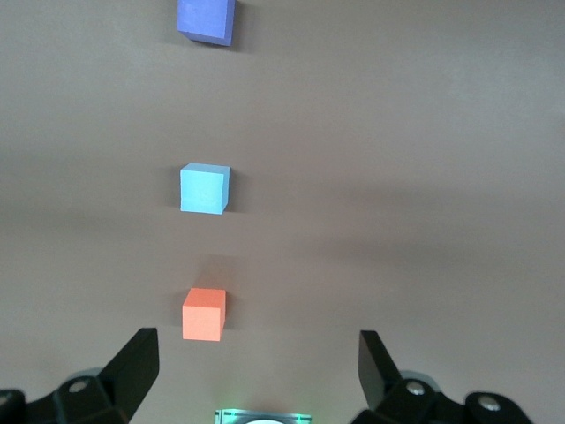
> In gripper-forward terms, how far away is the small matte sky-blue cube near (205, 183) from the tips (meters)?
Close to 0.330 m.
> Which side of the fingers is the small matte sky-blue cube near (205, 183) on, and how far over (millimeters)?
Roughly 98 mm left.
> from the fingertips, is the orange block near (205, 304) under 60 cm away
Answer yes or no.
yes
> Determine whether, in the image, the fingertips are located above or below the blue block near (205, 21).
In the image, the fingertips are below the blue block near (205, 21).
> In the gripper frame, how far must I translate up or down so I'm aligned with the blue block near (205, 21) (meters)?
The gripper should go 0.268 m up.
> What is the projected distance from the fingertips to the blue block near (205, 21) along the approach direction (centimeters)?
29.5 cm along the approach axis.
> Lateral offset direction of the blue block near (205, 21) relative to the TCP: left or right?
From what I can see, left.
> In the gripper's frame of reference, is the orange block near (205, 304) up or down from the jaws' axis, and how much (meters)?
You'd move 0.135 m down.
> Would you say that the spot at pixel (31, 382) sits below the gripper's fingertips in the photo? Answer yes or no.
Yes.
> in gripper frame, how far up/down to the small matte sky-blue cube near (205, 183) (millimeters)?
The gripper should go 65 mm up.
